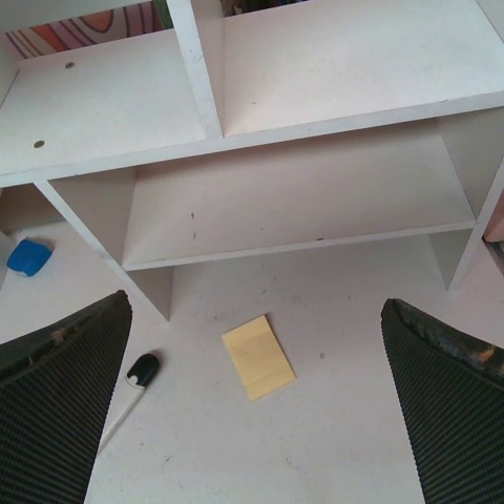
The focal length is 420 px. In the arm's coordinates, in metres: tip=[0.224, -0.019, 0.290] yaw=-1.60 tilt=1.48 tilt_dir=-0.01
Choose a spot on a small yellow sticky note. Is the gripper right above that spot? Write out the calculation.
Small yellow sticky note: pixel (263, 366)
Spot straight below the gripper: (315, 449)
Gap right in the image ~ -0.048 m
Gap up in the image ~ 0.079 m
Image right, in the arm's axes = (cos(yaw), sin(yaw)) = (cos(-1.60), sin(-1.60)) = (-0.029, -1.000)
Image up, in the arm's axes = (-sin(yaw), cos(yaw)) = (1.000, -0.029)
Move = gap right * image right + gap up * image up = -0.048 * (-0.029, -1.000) + 0.079 * (1.000, -0.029) = (0.080, 0.046) m
Target = tip + move = (0.224, -0.019) + (0.080, 0.046) = (0.304, 0.027) m
Distance to move = sqrt(0.080**2 + 0.046**2) = 0.092 m
Lined up (within 0.02 m)? 0.092 >= 0.02, so no
